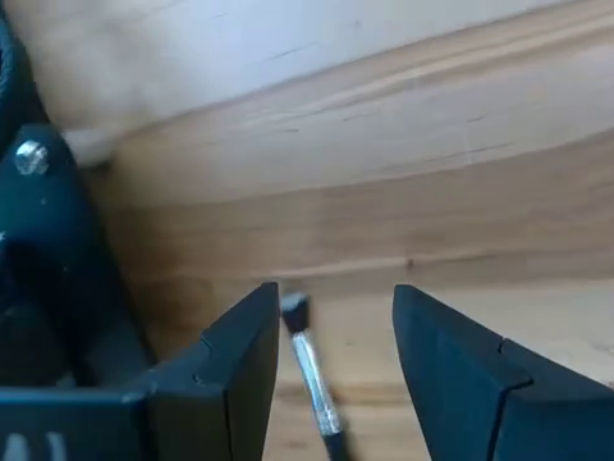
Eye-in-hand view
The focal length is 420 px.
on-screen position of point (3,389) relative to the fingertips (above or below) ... below
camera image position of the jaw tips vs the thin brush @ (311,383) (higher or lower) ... higher
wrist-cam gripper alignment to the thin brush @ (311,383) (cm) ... 1 to the left, then 4 down
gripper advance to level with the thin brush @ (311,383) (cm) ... 2
